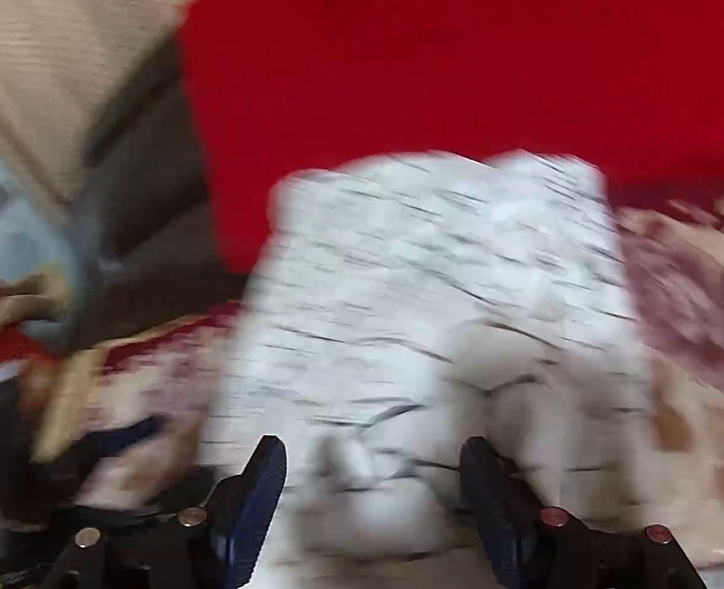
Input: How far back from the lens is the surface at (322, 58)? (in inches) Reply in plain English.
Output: The estimated depth of the surface at (322, 58) from the camera is 16.8in.
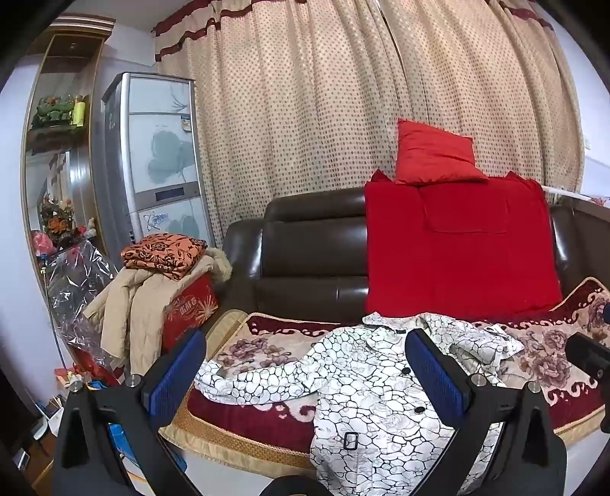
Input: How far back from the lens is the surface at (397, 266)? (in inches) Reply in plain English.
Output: The estimated depth of the surface at (397, 266) from the camera is 29.9in.
